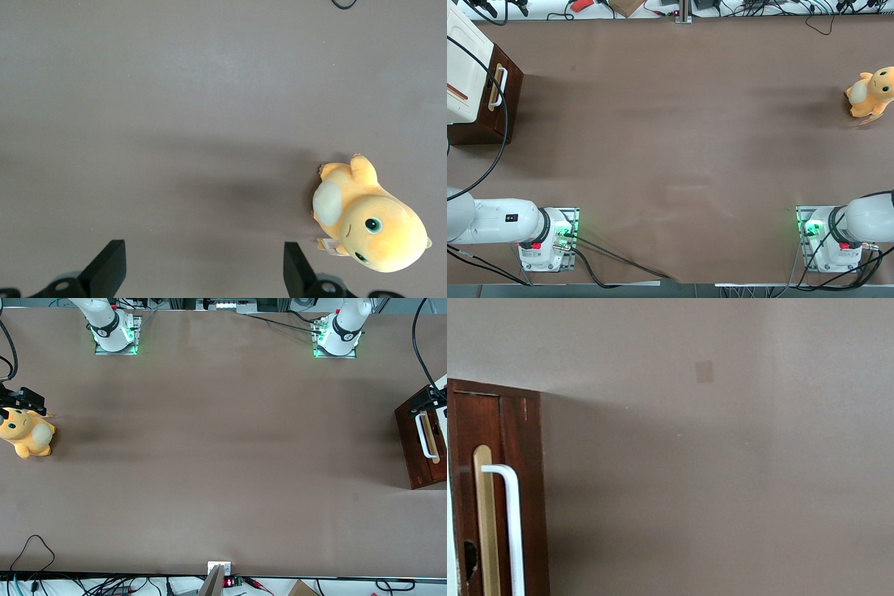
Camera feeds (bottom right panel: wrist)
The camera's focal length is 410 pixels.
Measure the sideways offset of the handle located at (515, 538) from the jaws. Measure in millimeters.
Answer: Approximately 192 millimeters to the left.
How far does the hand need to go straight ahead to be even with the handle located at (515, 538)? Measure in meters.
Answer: 0.263 meters from the fingertips.
